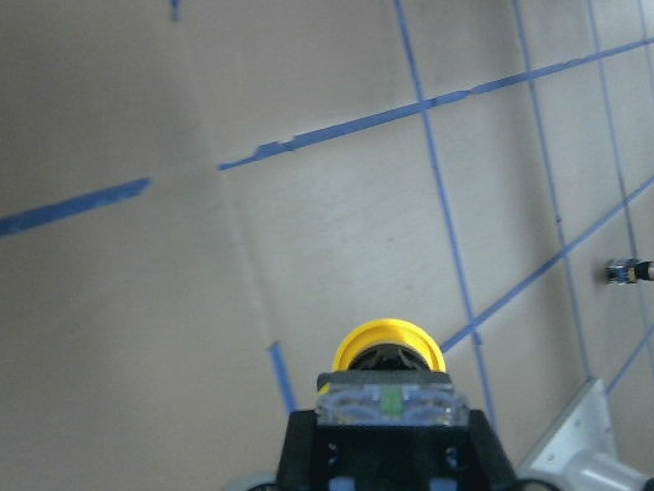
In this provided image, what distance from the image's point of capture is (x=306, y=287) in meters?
0.46

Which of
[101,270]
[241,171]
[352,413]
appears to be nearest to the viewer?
[352,413]

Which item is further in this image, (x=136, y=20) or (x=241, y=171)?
(x=241, y=171)

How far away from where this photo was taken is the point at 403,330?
191mm

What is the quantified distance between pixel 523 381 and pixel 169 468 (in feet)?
1.49

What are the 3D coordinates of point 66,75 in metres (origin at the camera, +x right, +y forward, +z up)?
(-0.155, 0.342, 0.102)

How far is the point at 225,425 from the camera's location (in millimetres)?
402

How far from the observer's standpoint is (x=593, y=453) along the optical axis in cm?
75.4

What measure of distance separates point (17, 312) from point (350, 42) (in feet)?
1.14

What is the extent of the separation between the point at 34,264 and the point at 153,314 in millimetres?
78

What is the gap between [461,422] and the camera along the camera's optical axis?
133 mm

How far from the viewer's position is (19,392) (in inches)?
12.47

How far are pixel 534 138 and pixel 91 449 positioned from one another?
2.024ft

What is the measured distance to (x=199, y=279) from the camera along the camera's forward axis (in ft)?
1.29

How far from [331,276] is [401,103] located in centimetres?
19.3

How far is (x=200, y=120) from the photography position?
0.40 m

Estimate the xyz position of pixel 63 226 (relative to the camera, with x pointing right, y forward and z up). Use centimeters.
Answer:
(-15.4, 33.6, 1.1)

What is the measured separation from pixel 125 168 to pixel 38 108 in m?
0.06

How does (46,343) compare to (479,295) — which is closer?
(46,343)

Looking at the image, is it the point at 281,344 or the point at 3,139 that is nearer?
the point at 3,139

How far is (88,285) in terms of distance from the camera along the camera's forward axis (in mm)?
345

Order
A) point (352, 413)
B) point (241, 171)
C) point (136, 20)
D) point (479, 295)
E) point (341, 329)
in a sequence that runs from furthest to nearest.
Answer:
point (479, 295) > point (341, 329) > point (241, 171) > point (136, 20) > point (352, 413)

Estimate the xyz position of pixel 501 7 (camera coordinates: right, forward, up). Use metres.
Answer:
(0.213, 0.688, 0.291)
